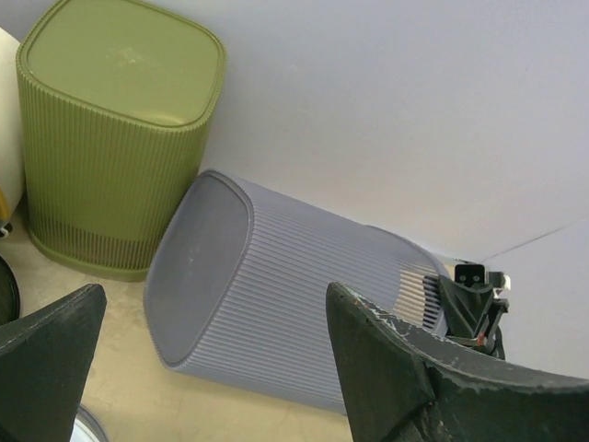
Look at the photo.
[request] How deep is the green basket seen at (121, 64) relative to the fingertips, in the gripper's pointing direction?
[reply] 0.334 m
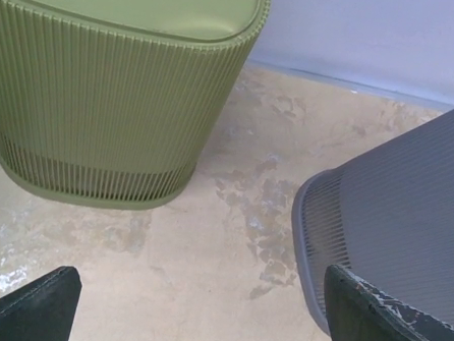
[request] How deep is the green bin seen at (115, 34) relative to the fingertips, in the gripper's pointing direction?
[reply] 0.166 m
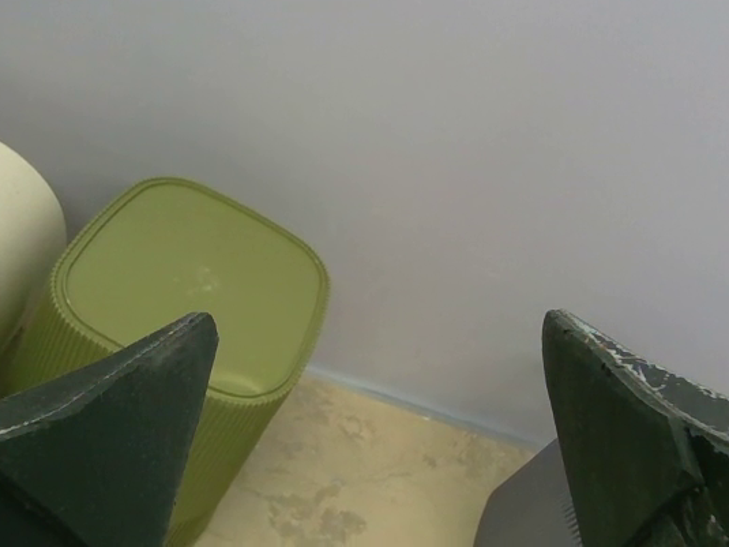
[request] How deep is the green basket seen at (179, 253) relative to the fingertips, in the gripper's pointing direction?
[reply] 0.223 m
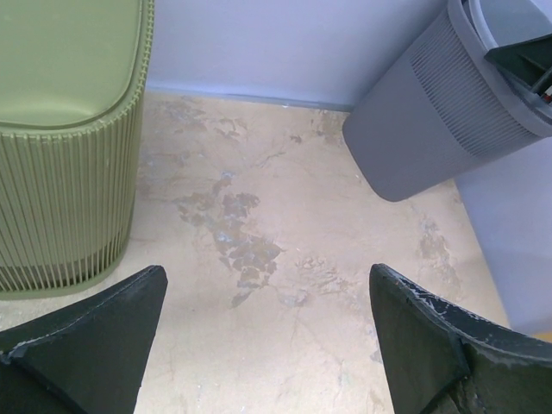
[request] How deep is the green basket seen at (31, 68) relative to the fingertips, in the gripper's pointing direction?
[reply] 0.098 m
